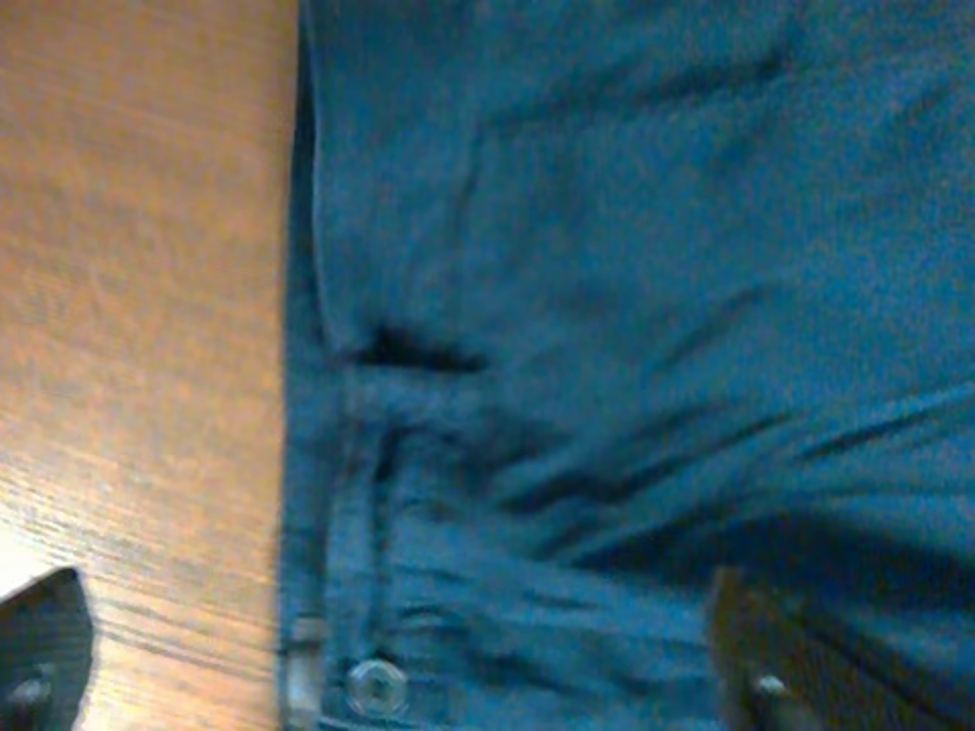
Which side of the image, left or right, is farther from the fabric at x=671, y=301?
Answer: Left
Which half of the photo, right or left, would you crop off to keep the part of the fabric at x=671, y=301?
Answer: Left
